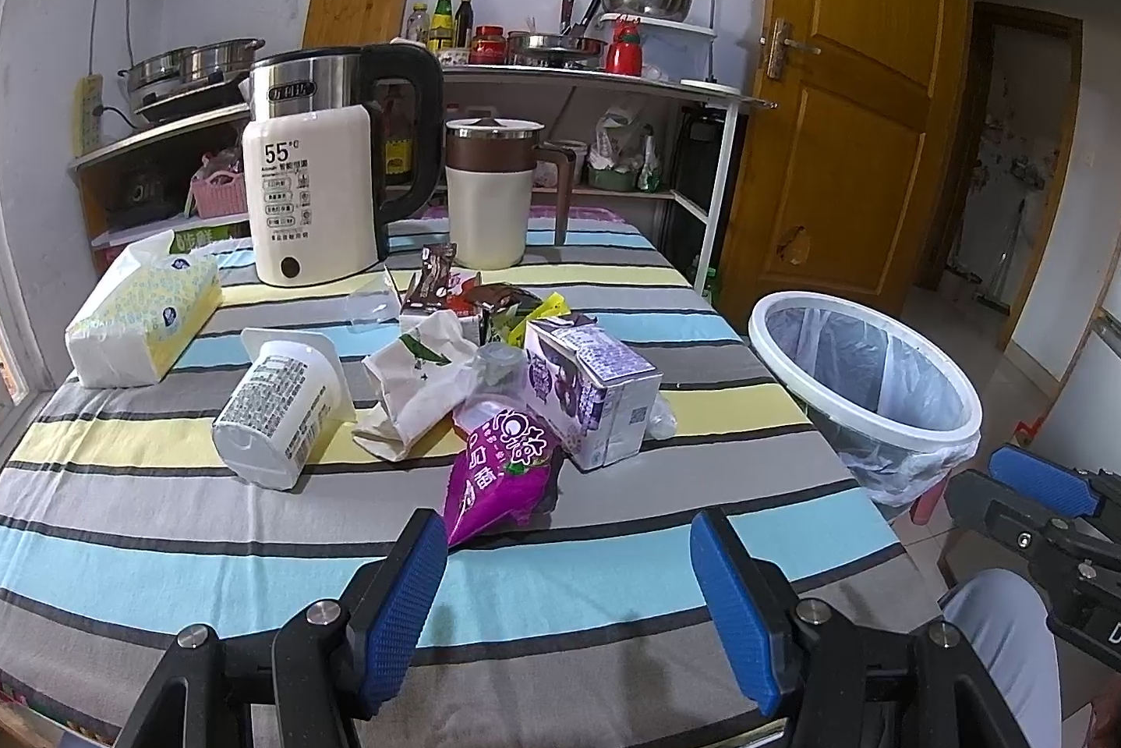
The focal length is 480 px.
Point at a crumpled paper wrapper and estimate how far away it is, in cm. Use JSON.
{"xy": [417, 382], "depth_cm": 23.5}
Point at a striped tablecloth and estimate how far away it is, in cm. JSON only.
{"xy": [187, 547], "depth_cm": 16.5}
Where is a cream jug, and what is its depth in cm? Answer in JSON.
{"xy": [493, 196], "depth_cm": 39.6}
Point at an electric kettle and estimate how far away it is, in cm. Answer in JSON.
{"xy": [313, 188], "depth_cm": 34.7}
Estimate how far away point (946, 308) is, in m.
2.158
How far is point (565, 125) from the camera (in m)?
1.325
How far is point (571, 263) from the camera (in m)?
0.469
